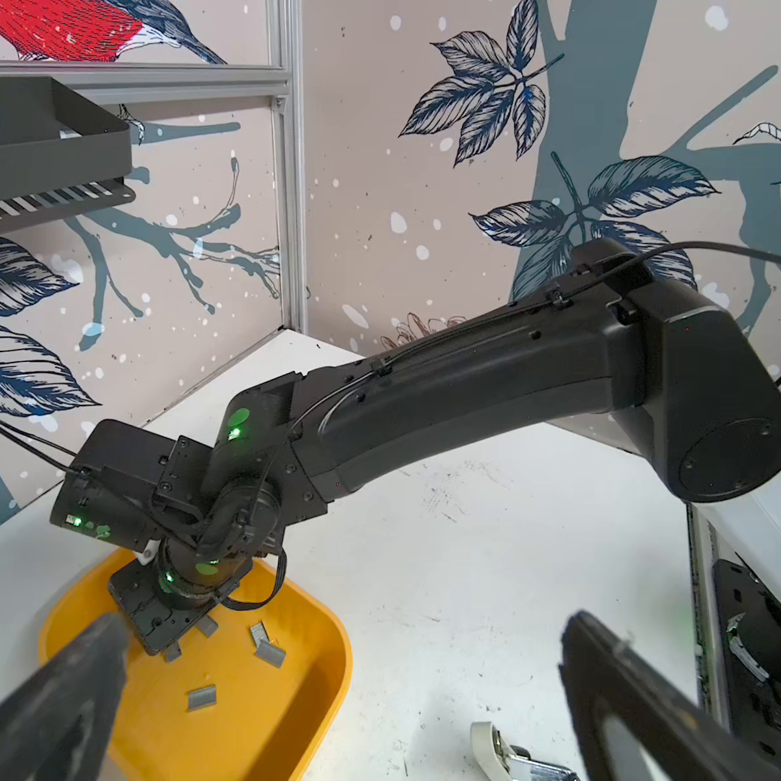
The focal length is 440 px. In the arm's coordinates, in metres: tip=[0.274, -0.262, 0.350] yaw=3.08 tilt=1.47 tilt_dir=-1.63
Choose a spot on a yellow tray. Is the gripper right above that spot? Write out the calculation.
Yellow tray: at (251, 739)
Spot straight below the gripper: below the image
Offset right in the image ≈ -0.069 m
Offset up in the image ≈ 0.105 m
Image right, in the arm's axes = (cos(yaw), sin(yaw)) = (cos(3.08), sin(3.08)) = (-0.998, 0.062)
Image up, in the arm's axes = (-sin(yaw), cos(yaw)) = (-0.062, -0.998)
Move = offset right × image right + offset up × image up = -0.069 × (-0.998, 0.062) + 0.105 × (-0.062, -0.998) = (0.062, -0.109) m
Goal = tip + move = (0.274, -0.262) + (0.062, -0.109) = (0.336, -0.371) m
Length of the move = √(0.062² + (-0.109)²) = 0.125 m
Lined up (within 0.02 m)? 0.125 ≥ 0.02, so no
